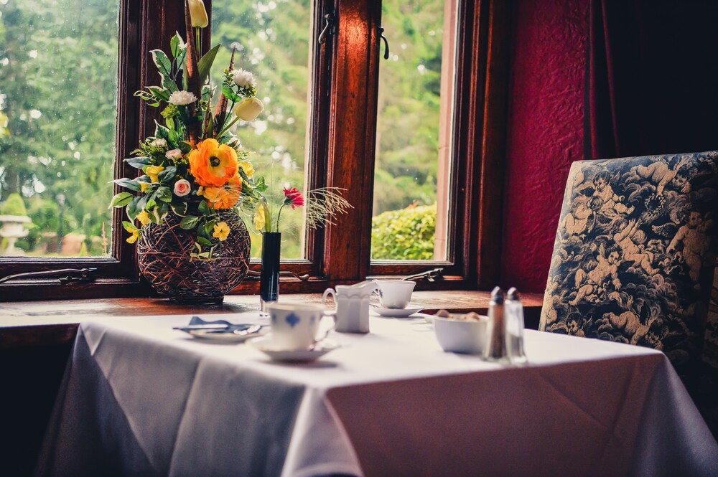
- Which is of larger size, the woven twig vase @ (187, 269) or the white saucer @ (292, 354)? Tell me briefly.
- The woven twig vase.
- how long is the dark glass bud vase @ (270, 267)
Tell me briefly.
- Roughly 0.16 m.
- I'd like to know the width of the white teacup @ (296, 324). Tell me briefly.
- About 0.09 m.
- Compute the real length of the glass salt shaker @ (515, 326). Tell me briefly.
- 0.12 m or so.
